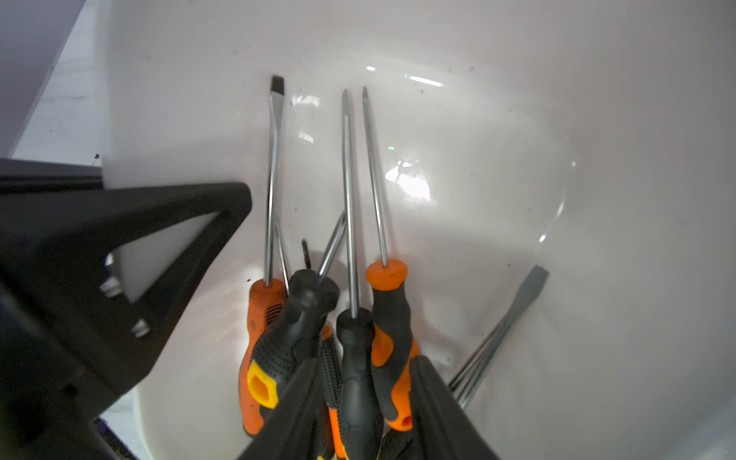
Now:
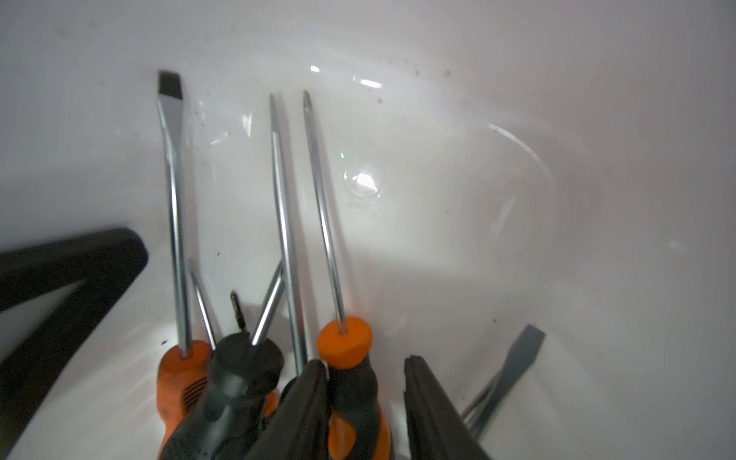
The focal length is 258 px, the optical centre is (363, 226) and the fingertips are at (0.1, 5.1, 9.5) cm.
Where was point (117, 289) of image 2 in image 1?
[236, 224]
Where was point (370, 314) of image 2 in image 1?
[406, 258]
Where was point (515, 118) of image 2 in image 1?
[526, 99]
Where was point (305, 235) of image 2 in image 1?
[360, 195]
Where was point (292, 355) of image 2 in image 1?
[346, 290]
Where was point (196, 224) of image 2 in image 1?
[282, 187]
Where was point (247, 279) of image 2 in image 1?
[314, 230]
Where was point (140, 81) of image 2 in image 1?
[259, 81]
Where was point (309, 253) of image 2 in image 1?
[362, 209]
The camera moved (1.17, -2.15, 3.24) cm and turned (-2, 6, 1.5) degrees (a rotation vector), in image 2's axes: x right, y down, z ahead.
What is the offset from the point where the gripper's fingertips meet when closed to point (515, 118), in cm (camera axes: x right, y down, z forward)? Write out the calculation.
Same point in image 1: (526, 99)
Lens distortion: small, but non-square pixels can throw off triangulation
Depth by eye ≈ 7.5 cm
Right of the camera ≈ 4.4 cm
Down from the camera ≈ -2.9 cm
Offset = (right, down, depth) - fingertips = (4.4, -2.9, 7.5) - (0.1, 5.1, 9.5) = (4.3, -8.0, -2.0) cm
Would the fingertips close on that exact spot? no
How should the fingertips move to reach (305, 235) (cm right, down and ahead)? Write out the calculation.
Same point in image 1: (360, 195)
Lens distortion: small, but non-square pixels can throw off triangulation
Depth by eye ≈ 10.0 cm
Right of the camera = (x - centre x) * depth / focal length = (305 - 363) * 10.0 / 258 = -2.2 cm
Down from the camera = (y - centre y) * depth / focal length = (235 - 226) * 10.0 / 258 = 0.3 cm
Offset = (right, down, depth) - fingertips = (-2.2, 0.3, 10.0) - (0.1, 5.1, 9.5) = (-2.3, -4.8, 0.5) cm
Would the fingertips close on that exact spot? no
